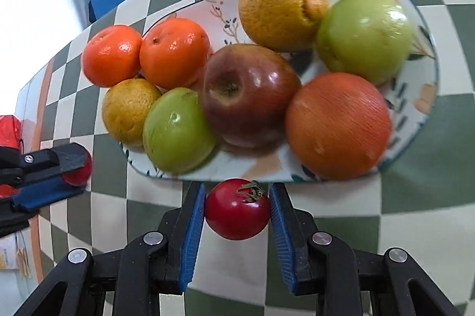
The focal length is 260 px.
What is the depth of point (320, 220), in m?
0.157
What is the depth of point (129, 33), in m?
0.200
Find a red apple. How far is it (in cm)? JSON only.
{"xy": [249, 93], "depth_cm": 13.0}
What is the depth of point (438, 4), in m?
0.138
